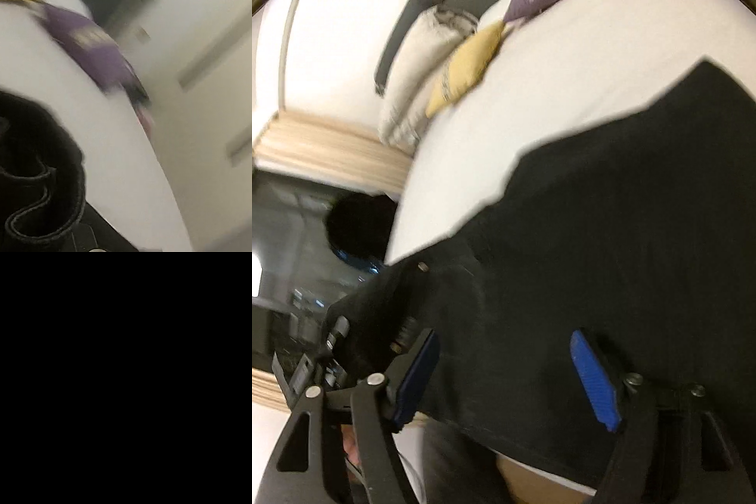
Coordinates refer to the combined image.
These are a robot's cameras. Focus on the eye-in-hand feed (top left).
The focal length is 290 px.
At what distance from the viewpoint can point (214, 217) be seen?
188.2 cm

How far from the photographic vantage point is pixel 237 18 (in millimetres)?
2632

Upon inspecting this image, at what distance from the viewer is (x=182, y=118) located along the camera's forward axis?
2.481 metres

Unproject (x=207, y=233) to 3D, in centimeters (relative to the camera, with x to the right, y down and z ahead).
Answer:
(59.0, 69.3, 184.4)

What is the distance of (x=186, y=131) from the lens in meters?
2.393

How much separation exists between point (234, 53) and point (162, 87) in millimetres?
790

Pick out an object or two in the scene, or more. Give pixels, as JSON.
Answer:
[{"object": "purple cushion", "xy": [91, 44]}]

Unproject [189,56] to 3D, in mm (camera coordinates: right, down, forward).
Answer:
(658, -669, 2797)

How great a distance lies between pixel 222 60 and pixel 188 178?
1.112 m

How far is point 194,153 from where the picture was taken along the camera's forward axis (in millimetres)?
2246

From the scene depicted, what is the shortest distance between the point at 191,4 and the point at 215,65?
66.1 cm

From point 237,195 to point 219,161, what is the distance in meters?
0.311

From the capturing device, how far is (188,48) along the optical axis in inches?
112.67

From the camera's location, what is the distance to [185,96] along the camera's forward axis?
2.589 meters

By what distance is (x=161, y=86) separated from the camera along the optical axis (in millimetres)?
2826
